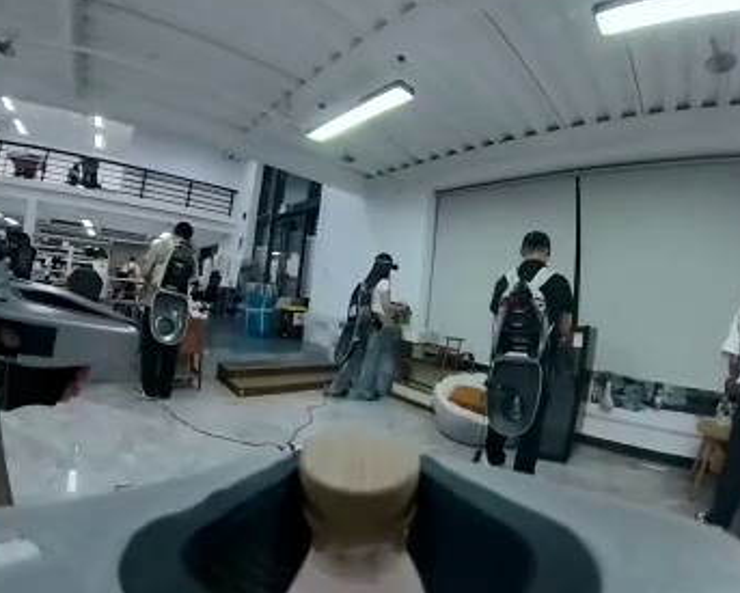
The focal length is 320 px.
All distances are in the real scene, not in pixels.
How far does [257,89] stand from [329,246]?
11.293ft

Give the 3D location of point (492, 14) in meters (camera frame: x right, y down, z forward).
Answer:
(0.844, -1.885, 1.682)

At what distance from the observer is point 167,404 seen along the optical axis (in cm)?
267.9

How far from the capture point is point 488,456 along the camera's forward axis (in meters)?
2.132

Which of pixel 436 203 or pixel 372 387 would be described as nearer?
pixel 372 387

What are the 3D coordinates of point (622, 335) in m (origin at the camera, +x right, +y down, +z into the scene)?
(2.464, 0.382, 2.714)

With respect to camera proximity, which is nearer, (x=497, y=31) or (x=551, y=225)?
(x=497, y=31)

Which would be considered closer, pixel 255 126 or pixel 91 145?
pixel 255 126

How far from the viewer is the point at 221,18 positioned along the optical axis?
70.88 inches

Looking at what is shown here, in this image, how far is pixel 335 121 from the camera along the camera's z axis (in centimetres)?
271.9

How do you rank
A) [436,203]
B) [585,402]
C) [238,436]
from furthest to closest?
[436,203]
[585,402]
[238,436]

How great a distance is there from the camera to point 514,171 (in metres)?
3.522

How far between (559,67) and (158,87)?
3774mm

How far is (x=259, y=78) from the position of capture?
2.613 meters

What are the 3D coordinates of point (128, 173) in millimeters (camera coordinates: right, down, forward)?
(-6703, -3438, 7337)

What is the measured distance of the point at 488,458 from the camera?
7.016 feet

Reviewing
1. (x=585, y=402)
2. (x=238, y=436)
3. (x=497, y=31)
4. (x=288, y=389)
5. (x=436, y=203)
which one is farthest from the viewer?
(x=436, y=203)

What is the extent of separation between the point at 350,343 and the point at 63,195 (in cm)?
891.3

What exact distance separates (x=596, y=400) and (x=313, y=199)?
5.974m

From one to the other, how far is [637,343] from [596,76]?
2426 millimetres

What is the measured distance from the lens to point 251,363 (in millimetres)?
3943

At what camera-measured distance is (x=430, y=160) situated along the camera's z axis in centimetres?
433.1

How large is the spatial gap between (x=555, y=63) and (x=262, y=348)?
5.045 metres
